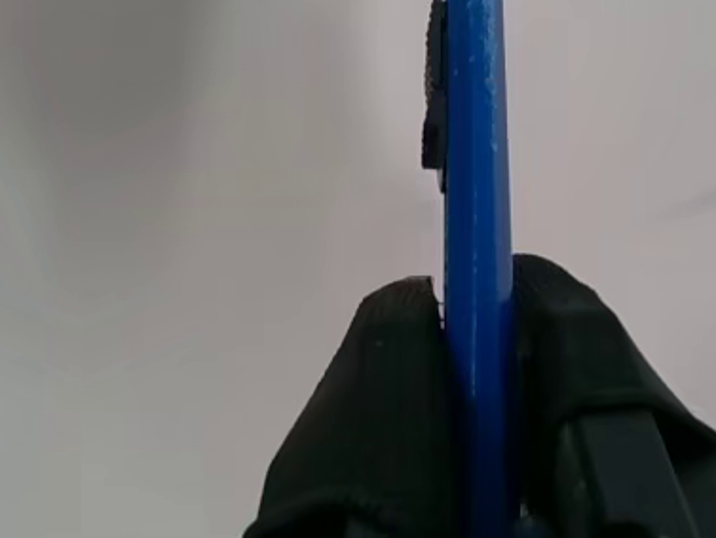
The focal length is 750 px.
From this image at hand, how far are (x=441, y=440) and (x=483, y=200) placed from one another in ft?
0.082

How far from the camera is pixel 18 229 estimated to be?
0.189 meters

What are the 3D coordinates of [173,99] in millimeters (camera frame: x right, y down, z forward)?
(-47, -44, 198)

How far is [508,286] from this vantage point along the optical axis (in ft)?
0.243

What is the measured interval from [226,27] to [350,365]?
0.513ft

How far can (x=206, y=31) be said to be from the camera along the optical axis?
205 millimetres

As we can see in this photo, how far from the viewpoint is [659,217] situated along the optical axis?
17.1 cm

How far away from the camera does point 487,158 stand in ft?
0.250

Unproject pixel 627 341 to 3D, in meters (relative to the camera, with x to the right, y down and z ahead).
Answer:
(0.026, 0.007, 0.070)

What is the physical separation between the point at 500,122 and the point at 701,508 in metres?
0.043

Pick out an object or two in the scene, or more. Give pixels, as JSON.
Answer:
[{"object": "table", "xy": [656, 71]}]

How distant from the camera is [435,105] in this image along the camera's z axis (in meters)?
0.083

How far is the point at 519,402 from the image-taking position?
0.070 metres

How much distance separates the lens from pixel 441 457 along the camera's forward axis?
2.43 inches

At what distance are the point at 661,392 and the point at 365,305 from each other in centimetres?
3.1
